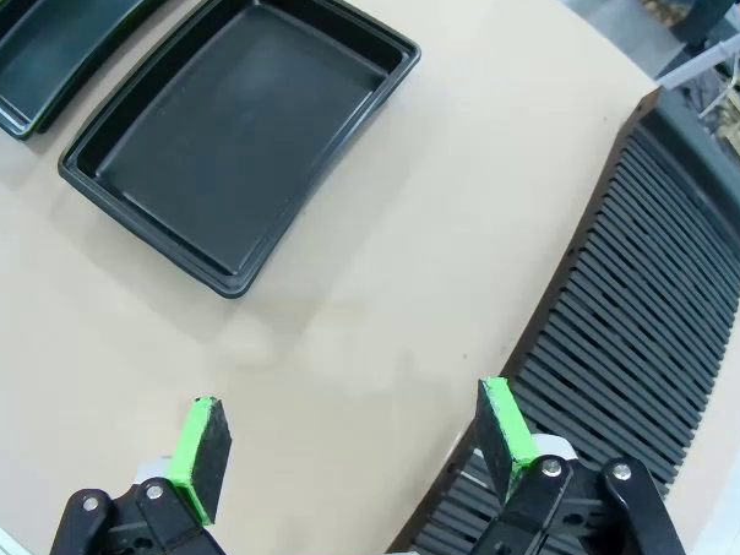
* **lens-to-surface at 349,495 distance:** 23.8cm.
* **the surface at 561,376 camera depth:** 25.1cm.
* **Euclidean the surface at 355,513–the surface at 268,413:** 8.0cm.
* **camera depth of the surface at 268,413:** 23.6cm.
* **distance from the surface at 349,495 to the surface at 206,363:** 11.2cm.
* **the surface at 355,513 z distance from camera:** 23.6cm.
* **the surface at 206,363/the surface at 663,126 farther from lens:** The surface at 663,126.
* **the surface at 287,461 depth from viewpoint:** 23.4cm.
